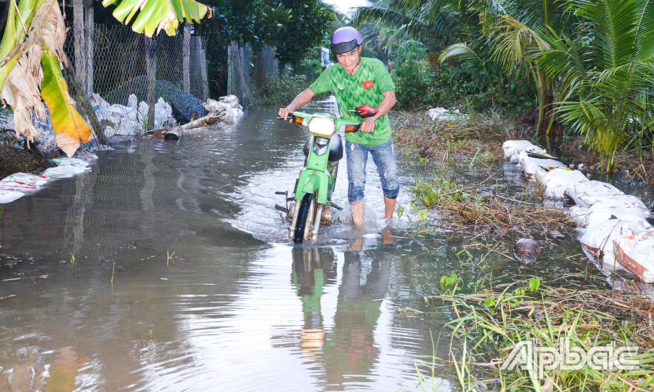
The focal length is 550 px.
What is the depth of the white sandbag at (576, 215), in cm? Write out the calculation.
Endpoints: (565, 213), (585, 217)
Physical size ≈ 18.9 cm
Apparent size = √((585 - 565)² + (217 - 213)²) = 20 px
Distance = focal length × physical size / apparent size = 550 × 18.9 / 20 = 519.8 cm
